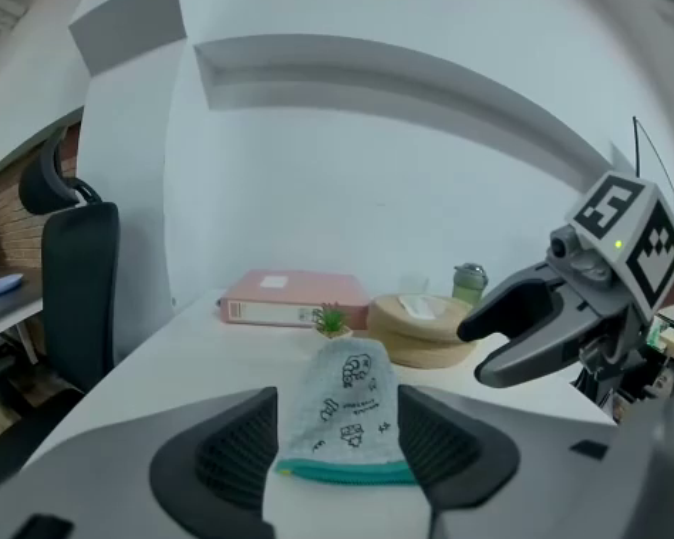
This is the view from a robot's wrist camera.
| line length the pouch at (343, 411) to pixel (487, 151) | 36.1 inches. |
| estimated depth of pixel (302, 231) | 26.6 inches. |
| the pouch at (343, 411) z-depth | 8.3 inches. |
